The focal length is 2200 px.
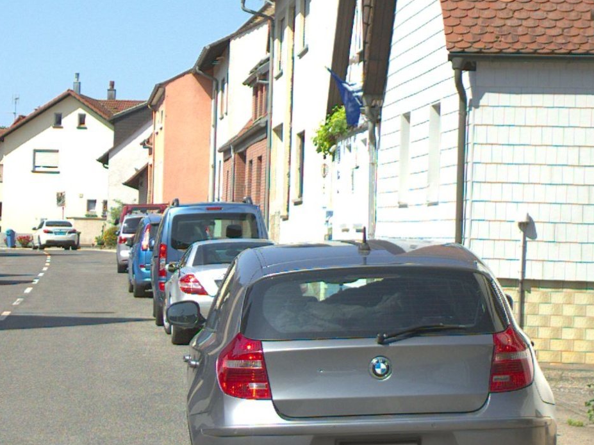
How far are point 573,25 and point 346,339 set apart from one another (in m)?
14.2

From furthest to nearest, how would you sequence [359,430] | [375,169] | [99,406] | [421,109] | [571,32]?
[375,169] > [421,109] > [571,32] > [99,406] > [359,430]

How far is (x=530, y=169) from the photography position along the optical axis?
23.2 m

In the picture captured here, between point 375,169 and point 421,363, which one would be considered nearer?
point 421,363

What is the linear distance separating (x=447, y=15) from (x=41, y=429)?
12.3 m

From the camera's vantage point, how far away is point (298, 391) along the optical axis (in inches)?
385

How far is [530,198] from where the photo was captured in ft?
76.2

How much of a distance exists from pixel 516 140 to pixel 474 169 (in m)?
1.28

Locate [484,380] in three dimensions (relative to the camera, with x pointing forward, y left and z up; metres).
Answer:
(9.80, -0.83, -0.70)

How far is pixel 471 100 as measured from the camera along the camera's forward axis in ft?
82.3

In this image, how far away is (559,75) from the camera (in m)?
23.2

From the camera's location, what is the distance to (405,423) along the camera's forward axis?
31.9 feet

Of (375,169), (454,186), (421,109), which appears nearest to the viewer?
(454,186)

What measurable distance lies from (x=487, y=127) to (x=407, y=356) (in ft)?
45.9

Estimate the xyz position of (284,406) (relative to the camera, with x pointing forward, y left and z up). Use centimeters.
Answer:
(974, 5, -81)

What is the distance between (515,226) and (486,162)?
2.50ft

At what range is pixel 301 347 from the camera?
9830 millimetres

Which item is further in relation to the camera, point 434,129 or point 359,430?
point 434,129

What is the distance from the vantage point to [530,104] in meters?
23.2

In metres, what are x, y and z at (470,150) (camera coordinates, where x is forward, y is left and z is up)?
(24.90, -1.95, 0.81)

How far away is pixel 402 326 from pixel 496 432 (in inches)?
25.6

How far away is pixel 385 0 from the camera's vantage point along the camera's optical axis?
3574cm
